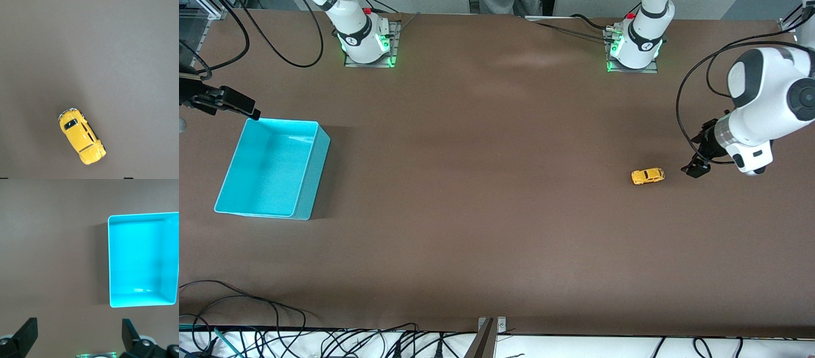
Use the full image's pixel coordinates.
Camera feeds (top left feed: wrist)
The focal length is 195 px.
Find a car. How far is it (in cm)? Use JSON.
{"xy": [82, 136], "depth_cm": 33.1}
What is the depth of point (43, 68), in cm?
35.3
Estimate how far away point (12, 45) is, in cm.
35.2
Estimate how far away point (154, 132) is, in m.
0.350
